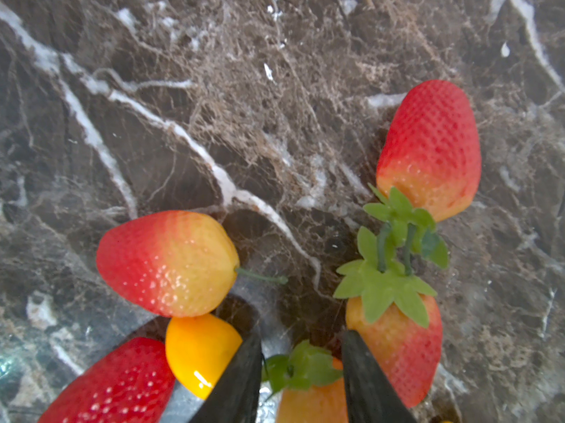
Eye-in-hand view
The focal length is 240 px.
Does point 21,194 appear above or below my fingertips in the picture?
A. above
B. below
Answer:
A. above
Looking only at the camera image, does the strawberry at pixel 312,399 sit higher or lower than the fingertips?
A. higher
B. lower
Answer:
B. lower
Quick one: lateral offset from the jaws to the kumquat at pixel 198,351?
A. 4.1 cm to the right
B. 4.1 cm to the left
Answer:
B. 4.1 cm to the left
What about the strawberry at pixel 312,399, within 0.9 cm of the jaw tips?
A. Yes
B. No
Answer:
B. No
